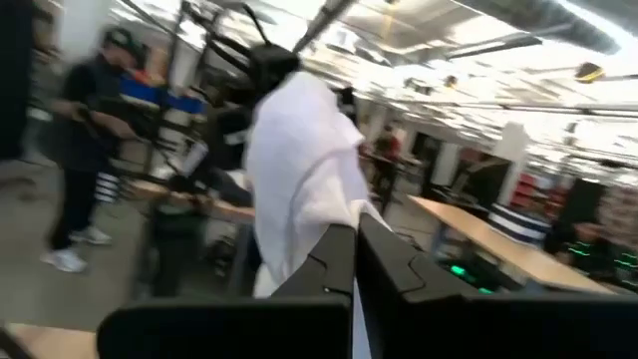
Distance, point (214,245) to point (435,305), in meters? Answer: Approximately 3.016 m.
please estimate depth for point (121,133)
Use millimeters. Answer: 1849 mm, roughly.
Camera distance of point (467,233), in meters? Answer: The camera is 2.927 m from point (467,233).
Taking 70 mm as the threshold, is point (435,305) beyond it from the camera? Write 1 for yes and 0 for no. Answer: 0
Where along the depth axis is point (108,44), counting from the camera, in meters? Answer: The depth is 1.894 m.
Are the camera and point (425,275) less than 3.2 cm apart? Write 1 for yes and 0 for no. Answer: 0
